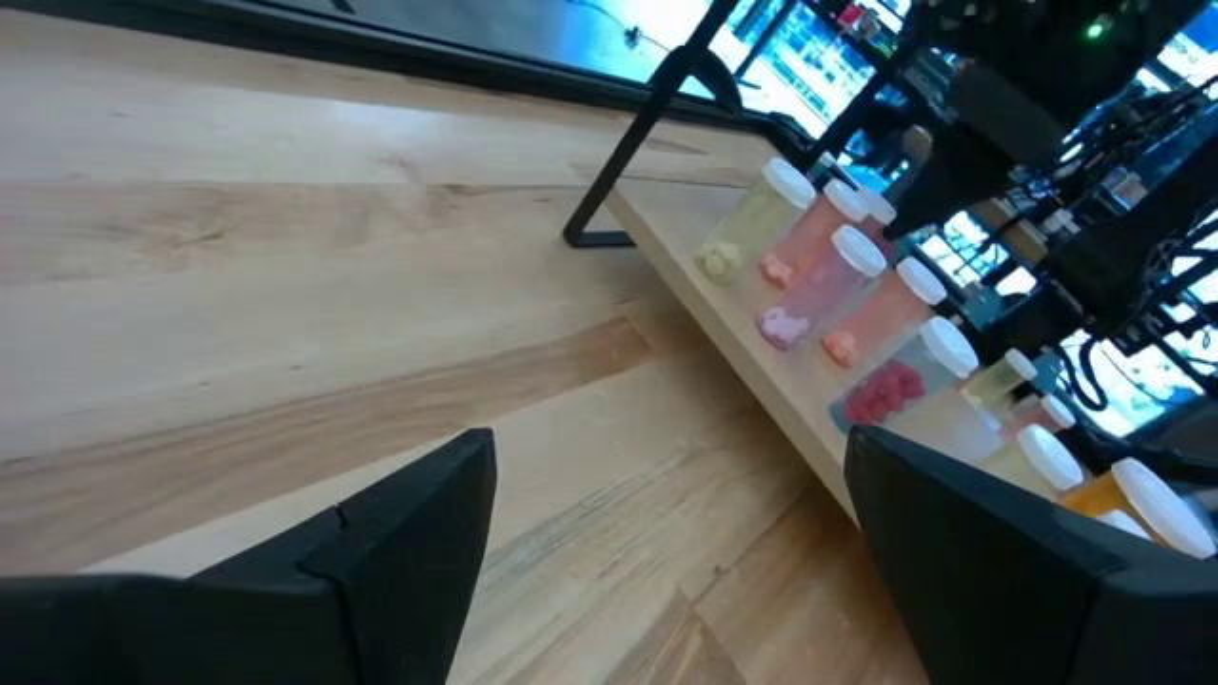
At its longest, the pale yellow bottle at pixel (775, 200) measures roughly 6.3cm.
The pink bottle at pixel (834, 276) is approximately 2.5cm in width.
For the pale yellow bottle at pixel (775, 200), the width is 2.4cm.
